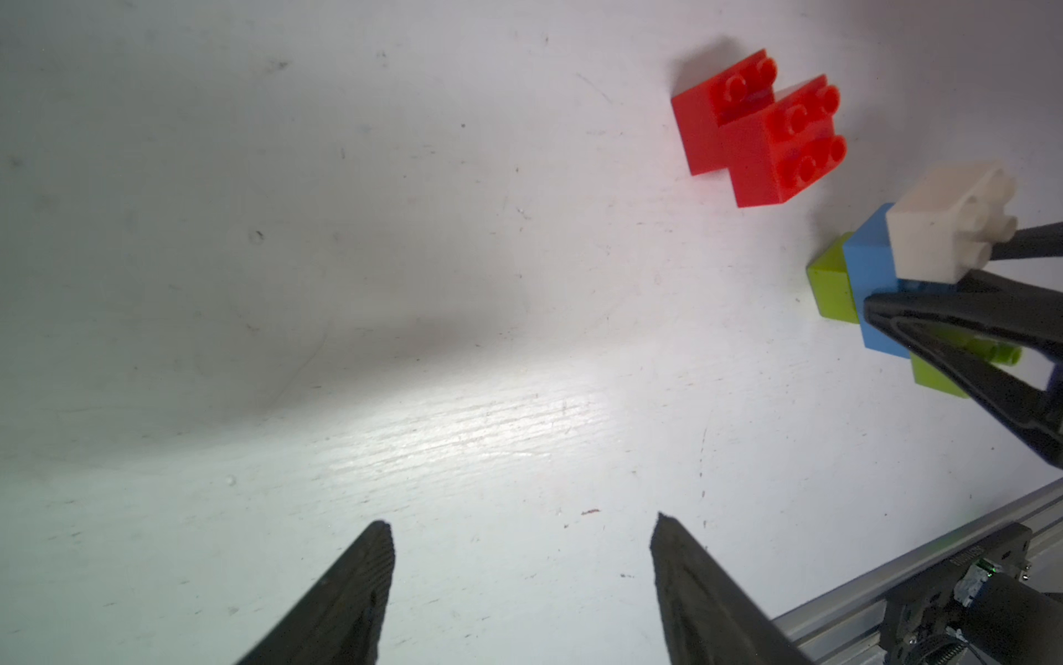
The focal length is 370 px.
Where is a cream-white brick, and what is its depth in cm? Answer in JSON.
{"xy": [948, 219], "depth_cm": 13.7}
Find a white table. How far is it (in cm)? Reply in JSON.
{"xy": [403, 288], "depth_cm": 13.1}
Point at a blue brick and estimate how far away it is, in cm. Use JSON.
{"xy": [873, 276], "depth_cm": 16.8}
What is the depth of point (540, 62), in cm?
13.2
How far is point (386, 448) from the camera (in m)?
0.14
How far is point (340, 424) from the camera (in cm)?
13.3
